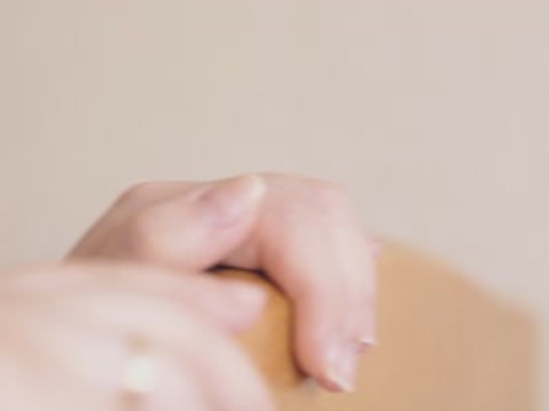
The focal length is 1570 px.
Find the depth of the gold ring. Measure in meters. A rough figure will do.
About 0.45m from the camera.
